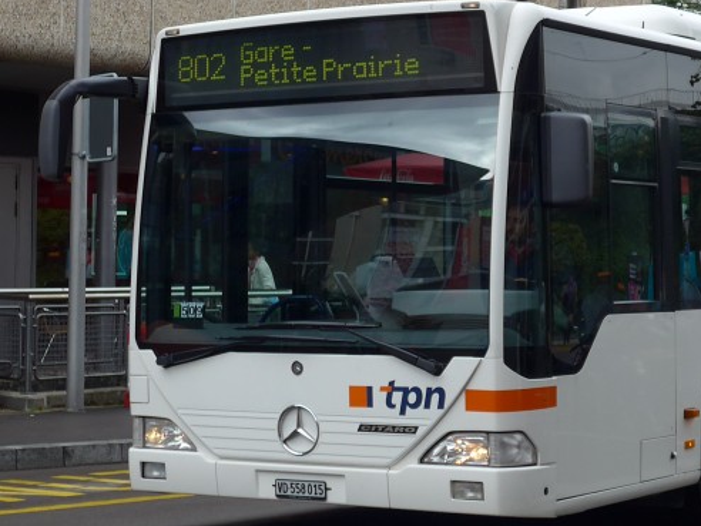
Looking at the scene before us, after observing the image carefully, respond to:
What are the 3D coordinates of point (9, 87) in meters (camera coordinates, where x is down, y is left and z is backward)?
(-2.52, 4.90, -25.67)

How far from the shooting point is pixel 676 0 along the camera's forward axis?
54.8m

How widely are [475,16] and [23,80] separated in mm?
16678

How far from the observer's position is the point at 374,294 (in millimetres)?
9017

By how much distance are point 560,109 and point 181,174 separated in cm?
216

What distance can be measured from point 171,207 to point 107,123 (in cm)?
725

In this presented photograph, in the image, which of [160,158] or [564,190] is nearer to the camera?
[564,190]

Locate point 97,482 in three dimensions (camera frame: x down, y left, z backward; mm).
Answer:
(1635, 1887, -13532)

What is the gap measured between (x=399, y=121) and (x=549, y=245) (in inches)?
39.9

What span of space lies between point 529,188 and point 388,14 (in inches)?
48.5

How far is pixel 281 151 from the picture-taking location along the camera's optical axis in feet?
30.9

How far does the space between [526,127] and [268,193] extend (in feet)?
4.82

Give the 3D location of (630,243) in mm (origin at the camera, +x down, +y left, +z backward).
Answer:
(-107, -1520, -9586)

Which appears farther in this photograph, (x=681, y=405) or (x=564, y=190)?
(x=681, y=405)

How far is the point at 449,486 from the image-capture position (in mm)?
8742

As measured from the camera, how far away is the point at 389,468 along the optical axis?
8941 millimetres

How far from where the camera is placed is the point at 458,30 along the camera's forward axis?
8967 millimetres

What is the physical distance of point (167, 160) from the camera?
9.94 metres

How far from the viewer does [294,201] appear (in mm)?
9291

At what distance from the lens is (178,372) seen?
9678 mm
